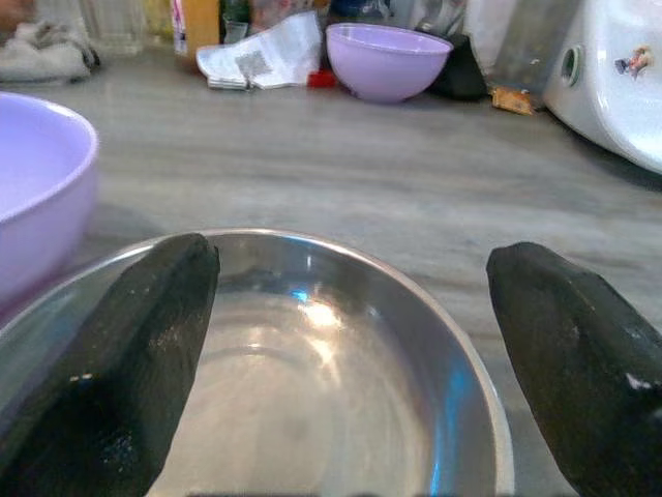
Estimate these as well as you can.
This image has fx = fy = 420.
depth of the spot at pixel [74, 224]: 15 cm
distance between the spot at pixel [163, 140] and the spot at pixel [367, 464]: 29 cm
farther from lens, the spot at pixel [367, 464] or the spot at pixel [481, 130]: the spot at pixel [481, 130]
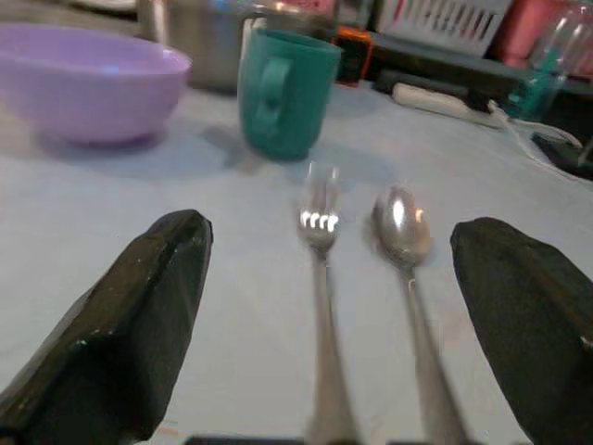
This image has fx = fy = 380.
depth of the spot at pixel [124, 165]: 26 cm
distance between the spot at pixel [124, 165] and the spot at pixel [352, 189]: 17 cm
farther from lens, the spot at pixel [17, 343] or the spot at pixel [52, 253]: the spot at pixel [52, 253]
